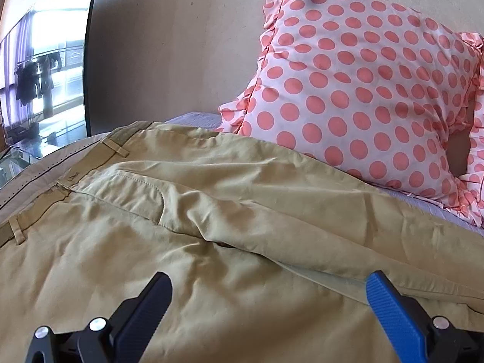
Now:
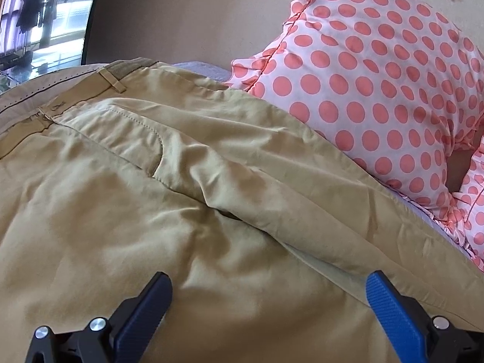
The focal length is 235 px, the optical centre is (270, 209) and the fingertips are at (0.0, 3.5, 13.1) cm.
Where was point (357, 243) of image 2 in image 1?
[342, 248]
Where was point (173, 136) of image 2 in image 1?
[170, 188]
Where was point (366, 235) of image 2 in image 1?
[363, 240]
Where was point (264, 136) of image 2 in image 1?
[255, 170]
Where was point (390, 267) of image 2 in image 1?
[382, 264]
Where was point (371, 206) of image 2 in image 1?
[368, 211]
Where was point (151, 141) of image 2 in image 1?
[153, 195]
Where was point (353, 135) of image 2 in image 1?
[340, 148]
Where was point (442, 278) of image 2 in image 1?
[459, 264]
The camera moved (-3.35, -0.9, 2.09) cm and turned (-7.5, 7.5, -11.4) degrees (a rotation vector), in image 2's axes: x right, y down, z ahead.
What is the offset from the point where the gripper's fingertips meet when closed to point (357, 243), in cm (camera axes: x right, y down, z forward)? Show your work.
In image 1: (342, 248)
Lens distortion: small
Corrected for the turn = (342, 248) rotated by (7.5, -7.5, 11.4) degrees = (303, 226)
Disparity in x = 303 - 357 = -54 px
Pixels from centre = 303 - 270 = 33 px
Depth = (focal length * move right - pixels from centre * move ahead) / disparity = (235 * (-3.35) - 33 * 2.09) / (-54) = (-787.25 - 68.97) / (-54) = -856.22 / (-54) = 15.9 cm
Right of the camera ~ 6.2 cm
Down from the camera ~ 2.4 cm
Offset = (right, down, depth) - fingertips = (6.2, 2.4, 15.9) - (0.0, 3.5, 13.1) = (6.2, -1.1, 2.8) cm
Would closing now pinch that exact spot? no
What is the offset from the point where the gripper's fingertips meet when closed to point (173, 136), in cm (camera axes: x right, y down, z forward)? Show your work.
In image 1: (170, 188)
Lens distortion: noticeable, but triangulation still works here
Corrected for the turn = (170, 188) rotated by (7.5, -7.5, 11.4) degrees = (138, 129)
Disparity in x = 138 - 173 = -35 px
Pixels from centre = 138 - 270 = -132 px
Depth = (focal length * move right - pixels from centre * move ahead) / disparity = (235 * (-3.35) - (-132) * 2.09) / (-35) = (-787.25 - (-275.88)) / (-35) = -511.37 / (-35) = 14.6 cm
Right of the camera ~ -6.6 cm
Down from the camera ~ -5.0 cm
Offset = (right, down, depth) - fingertips = (-6.6, -5.0, 14.6) - (0.0, 3.5, 13.1) = (-6.6, -8.5, 1.5) cm
Would closing now pinch that exact spot? no
